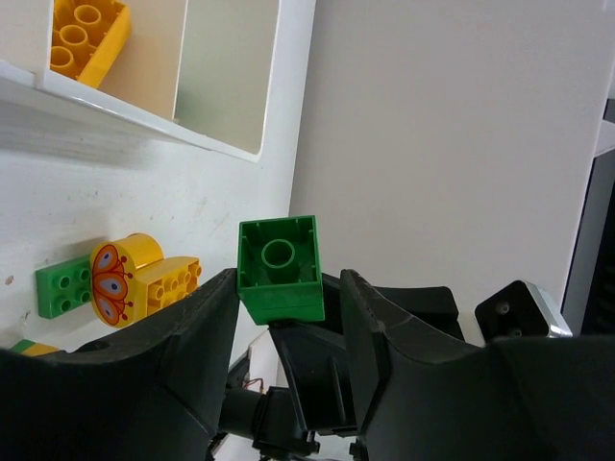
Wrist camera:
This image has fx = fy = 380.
If the arm must stay on the far side of the yellow lego at pixel (92, 29) from the small green square plastic brick at pixel (279, 264), which side of the yellow lego at pixel (92, 29) should it be on, right or left?
(A) right (B) left
B
Viewing this image upside down (turned, not mirrored), which side of the yellow-orange lego at pixel (135, 282) is the small green square plastic brick at pixel (279, 264) on, left or right?
(A) left (B) right
A
To slide the yellow-orange lego at pixel (135, 282) away from the centre of the photo, which side of it should I push, right or left?
(A) right (B) left
A
